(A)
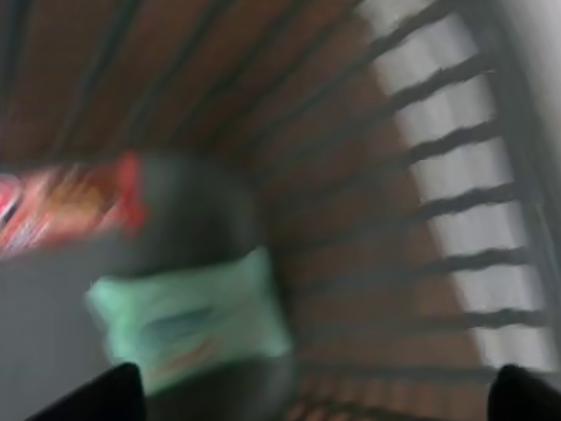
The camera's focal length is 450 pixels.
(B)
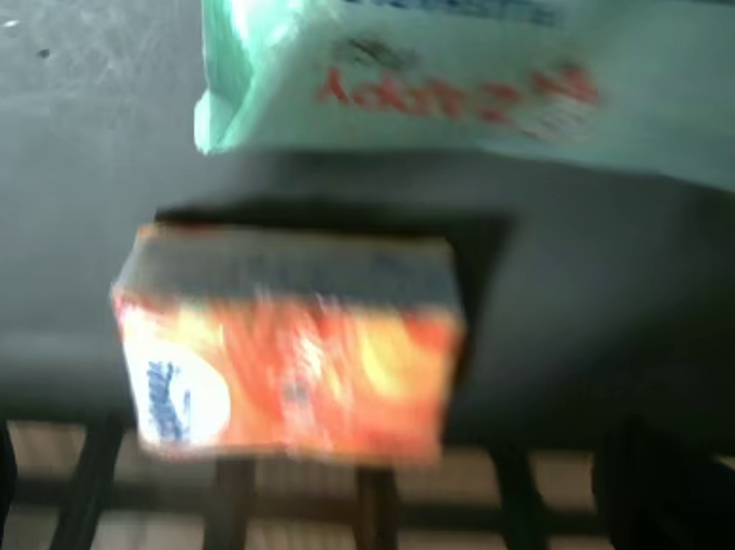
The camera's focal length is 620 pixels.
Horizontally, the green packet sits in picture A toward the left.
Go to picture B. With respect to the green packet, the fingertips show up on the left side of the frame.
